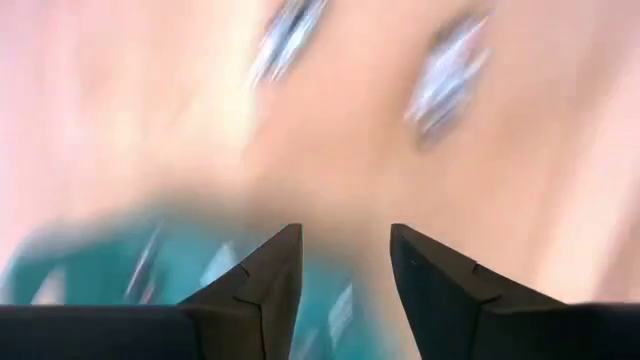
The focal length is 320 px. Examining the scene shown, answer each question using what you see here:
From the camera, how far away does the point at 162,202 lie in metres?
0.23

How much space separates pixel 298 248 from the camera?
0.300ft

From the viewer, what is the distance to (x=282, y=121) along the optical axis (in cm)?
20.2

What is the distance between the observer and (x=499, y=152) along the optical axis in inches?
7.63

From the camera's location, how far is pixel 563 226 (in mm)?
202

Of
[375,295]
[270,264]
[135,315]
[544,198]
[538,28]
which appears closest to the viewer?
[135,315]

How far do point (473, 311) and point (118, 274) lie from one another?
251mm

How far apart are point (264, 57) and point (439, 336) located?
17.3 cm

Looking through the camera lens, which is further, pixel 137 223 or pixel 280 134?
pixel 137 223

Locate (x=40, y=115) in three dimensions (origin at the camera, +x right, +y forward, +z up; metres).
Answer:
(-0.192, 0.218, 0.046)

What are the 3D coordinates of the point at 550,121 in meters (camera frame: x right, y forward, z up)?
(0.132, 0.186, 0.036)

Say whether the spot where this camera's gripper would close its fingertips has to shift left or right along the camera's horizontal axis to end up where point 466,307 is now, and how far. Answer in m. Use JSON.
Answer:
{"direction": "right", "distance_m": 0.018}

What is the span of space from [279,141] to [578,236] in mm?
198

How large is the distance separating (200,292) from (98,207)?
222mm

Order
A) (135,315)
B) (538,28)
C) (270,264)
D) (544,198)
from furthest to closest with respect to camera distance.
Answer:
1. (544,198)
2. (538,28)
3. (270,264)
4. (135,315)

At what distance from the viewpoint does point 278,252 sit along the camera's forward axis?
8.1cm

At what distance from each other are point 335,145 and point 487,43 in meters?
0.10

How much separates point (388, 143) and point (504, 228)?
93 millimetres

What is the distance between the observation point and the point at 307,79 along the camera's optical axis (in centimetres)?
19.4

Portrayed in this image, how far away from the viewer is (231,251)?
0.758 feet

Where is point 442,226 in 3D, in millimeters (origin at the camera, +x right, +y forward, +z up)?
(78, 210, -28)

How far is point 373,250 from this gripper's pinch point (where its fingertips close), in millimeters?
116

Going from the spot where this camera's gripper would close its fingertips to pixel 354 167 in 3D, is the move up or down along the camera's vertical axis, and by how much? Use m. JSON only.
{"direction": "up", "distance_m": 0.029}

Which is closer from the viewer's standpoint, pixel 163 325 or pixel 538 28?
pixel 163 325

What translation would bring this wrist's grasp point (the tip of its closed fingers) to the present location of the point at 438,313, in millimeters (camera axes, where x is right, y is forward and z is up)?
(16, -36, -11)

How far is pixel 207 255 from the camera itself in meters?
0.23

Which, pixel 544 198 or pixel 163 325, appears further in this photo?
pixel 544 198
